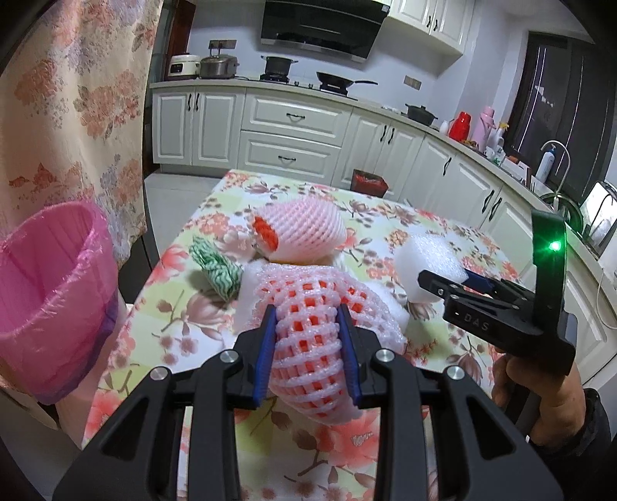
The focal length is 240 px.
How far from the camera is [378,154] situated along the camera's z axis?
1.594 m

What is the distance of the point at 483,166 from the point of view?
90.4 cm

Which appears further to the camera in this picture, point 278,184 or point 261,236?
point 278,184

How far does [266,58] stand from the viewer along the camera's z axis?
1290mm

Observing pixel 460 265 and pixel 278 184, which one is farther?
pixel 278 184

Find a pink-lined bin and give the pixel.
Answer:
[46,293]

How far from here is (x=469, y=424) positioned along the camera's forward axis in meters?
0.042

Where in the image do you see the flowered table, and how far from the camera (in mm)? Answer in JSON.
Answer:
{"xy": [185, 312], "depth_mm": 232}

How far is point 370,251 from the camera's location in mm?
384

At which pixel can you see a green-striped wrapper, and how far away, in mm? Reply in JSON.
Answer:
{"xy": [216, 268], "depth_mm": 245}

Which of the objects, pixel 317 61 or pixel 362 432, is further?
pixel 317 61

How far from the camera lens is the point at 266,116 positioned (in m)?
1.413

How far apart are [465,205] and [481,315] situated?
120.0 centimetres

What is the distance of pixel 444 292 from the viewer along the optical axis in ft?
0.594

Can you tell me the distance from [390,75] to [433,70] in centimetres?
46.8

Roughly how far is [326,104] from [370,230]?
133.8 cm

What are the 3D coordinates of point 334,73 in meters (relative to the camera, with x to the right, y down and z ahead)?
(0.229, -1.541, 1.594)

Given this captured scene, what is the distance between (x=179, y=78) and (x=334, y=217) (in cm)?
188.0

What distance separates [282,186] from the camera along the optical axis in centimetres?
49.5

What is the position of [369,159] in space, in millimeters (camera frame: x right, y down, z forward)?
(461, -697, 1624)

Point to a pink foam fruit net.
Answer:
(314, 339)
